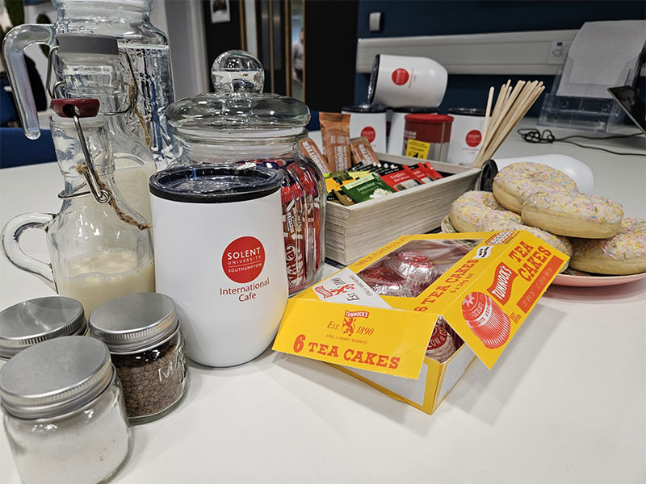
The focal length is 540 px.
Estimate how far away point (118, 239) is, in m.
0.339
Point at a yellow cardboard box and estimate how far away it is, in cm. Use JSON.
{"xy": [411, 320], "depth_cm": 30.3}
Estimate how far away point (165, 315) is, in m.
0.285
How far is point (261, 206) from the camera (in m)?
0.306
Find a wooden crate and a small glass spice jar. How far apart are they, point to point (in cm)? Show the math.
Wooden crate: pixel (393, 213), depth ≈ 49.0 cm
Small glass spice jar: pixel (144, 351), depth ≈ 28.1 cm
Difference across the image ≈ 17.9 cm
Depth difference = 49.0 − 28.1 = 20.9 cm
Straight-line distance = √(difference across the image² + depth difference²) = √(17.9² + 20.9²) = 27.5 cm
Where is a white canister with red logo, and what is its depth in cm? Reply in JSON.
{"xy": [220, 257], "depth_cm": 30.3}
